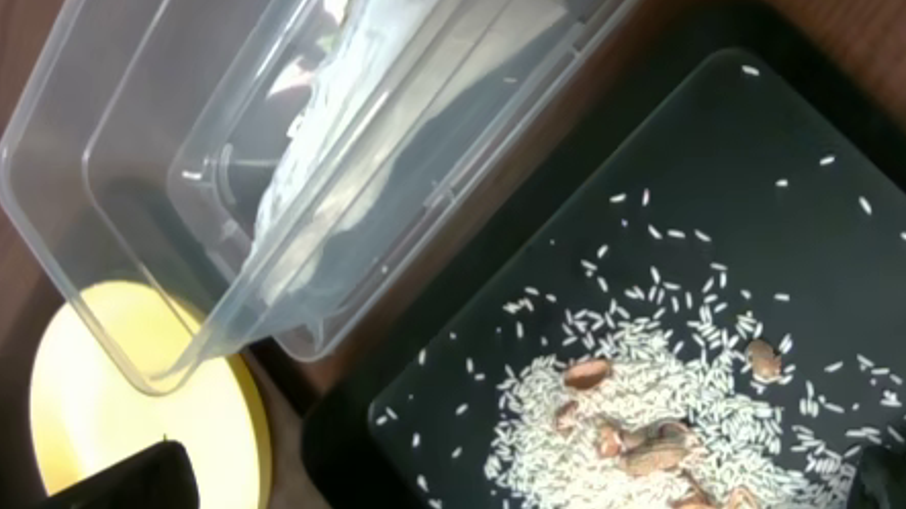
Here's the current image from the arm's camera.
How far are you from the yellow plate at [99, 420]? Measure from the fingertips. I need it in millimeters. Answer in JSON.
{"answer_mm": 412}
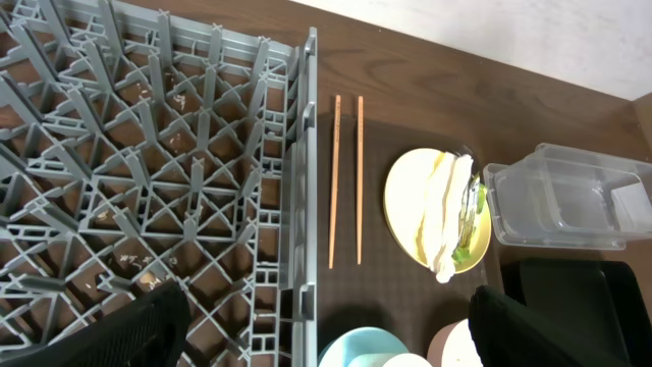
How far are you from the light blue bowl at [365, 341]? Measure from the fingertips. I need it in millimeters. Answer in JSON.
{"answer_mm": 287}
